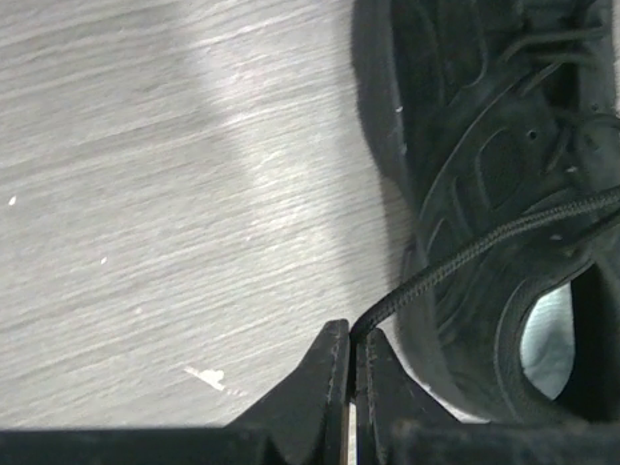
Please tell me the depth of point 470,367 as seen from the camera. Approx. 0.25 meters
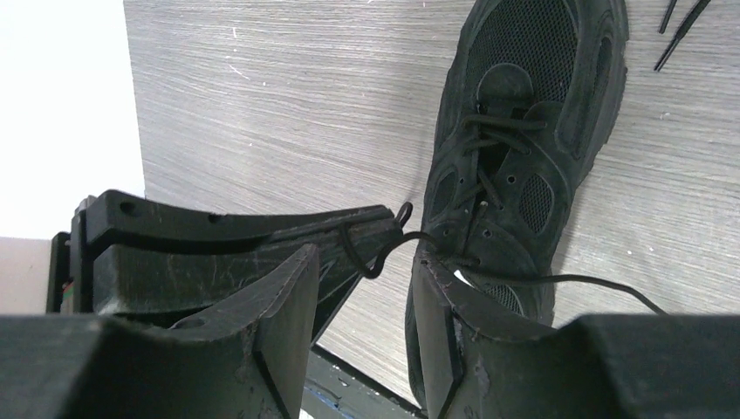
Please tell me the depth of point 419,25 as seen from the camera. Approx. 0.28 meters
